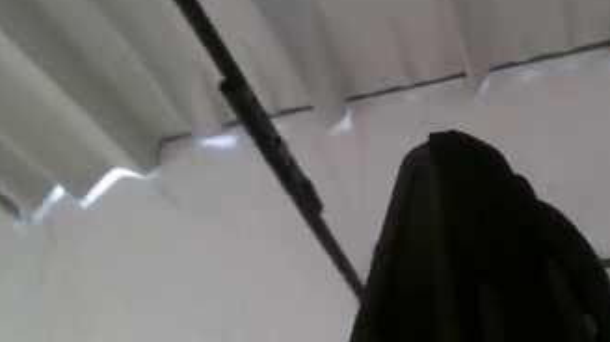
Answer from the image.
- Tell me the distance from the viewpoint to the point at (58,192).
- 1.839 meters
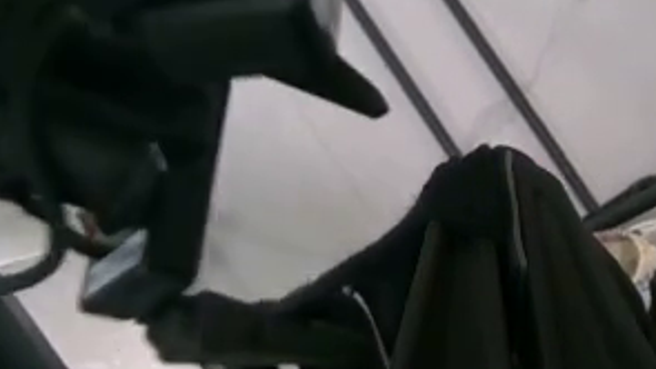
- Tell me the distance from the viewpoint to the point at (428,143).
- 1.045 meters
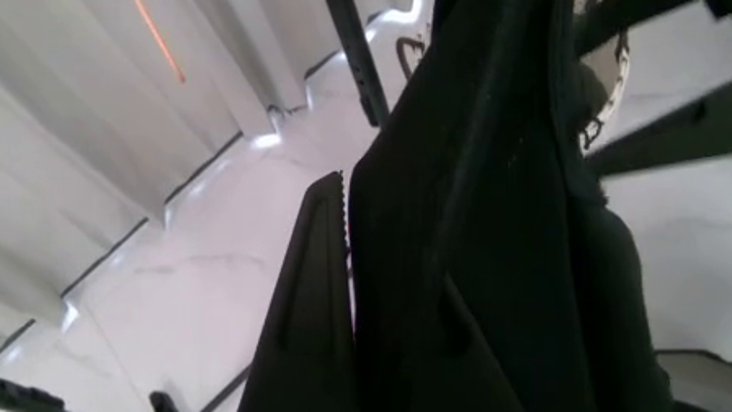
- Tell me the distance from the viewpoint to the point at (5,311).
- 1.287 meters
